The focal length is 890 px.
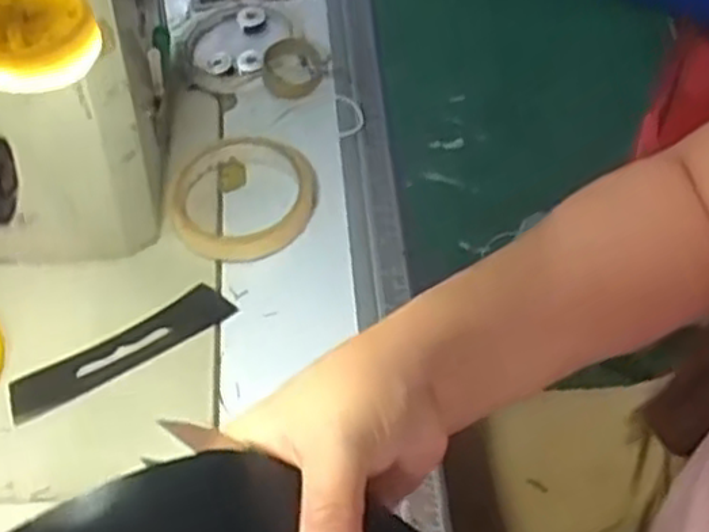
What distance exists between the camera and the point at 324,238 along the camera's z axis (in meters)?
0.538

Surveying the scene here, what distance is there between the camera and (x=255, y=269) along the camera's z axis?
1.728 feet

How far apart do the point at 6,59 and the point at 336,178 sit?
0.352m

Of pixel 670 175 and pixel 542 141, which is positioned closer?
pixel 670 175

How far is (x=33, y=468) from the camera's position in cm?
44.6

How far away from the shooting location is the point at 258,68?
24.30 inches

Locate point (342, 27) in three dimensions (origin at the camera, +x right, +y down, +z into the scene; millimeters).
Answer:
(-9, -173, 647)

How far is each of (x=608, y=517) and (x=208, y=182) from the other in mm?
324

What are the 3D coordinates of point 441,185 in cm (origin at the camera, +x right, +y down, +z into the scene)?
(15.1, -14.0, 155.7)

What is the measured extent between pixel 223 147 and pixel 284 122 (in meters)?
0.050

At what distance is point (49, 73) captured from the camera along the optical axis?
0.742 ft

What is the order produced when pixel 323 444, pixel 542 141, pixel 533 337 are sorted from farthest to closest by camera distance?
pixel 542 141 > pixel 533 337 > pixel 323 444

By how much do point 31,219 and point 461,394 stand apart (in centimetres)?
27.3

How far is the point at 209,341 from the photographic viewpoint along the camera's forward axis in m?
0.497

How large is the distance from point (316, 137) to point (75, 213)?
16.9cm

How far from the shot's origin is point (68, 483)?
0.443 metres

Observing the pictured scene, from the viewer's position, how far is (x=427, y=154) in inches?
61.36

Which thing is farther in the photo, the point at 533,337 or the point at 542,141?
the point at 542,141

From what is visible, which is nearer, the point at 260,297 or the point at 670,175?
the point at 670,175

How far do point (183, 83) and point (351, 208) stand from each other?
16.8 centimetres

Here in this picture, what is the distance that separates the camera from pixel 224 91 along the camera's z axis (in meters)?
0.616

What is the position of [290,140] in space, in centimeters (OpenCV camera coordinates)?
(-4.2, -8.2, 58.1)

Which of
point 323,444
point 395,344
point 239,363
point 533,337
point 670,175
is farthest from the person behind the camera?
point 239,363
